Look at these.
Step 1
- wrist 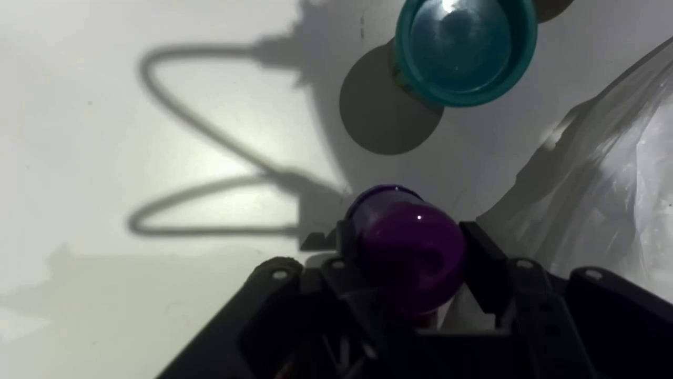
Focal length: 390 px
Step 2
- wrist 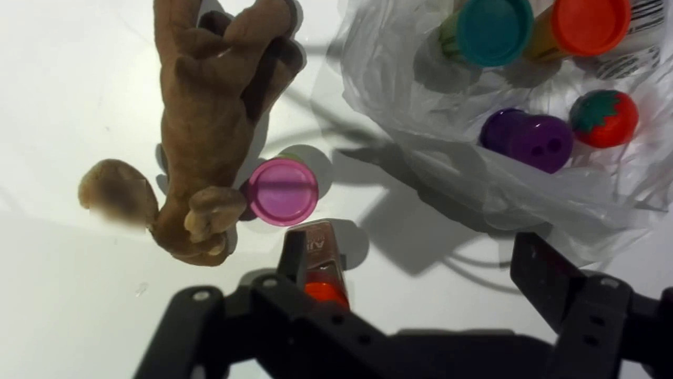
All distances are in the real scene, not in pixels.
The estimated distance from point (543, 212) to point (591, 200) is 4 centimeters.
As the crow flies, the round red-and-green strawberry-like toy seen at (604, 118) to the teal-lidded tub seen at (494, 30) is 12 centimeters.
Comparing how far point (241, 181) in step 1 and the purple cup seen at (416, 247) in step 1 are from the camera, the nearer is the purple cup seen at (416, 247) in step 1.
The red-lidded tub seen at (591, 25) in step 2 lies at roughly 26 centimeters from the camera.
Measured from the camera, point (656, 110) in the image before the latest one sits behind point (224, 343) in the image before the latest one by 9 centimeters.
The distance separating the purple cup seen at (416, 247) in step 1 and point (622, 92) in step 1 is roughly 15 centimeters.
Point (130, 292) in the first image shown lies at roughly 20 centimeters from the camera.
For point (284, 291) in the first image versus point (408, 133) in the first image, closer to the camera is point (284, 291) in the first image.
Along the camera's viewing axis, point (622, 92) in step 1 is 20 centimeters out.
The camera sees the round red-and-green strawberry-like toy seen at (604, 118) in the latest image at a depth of 30 centimeters.
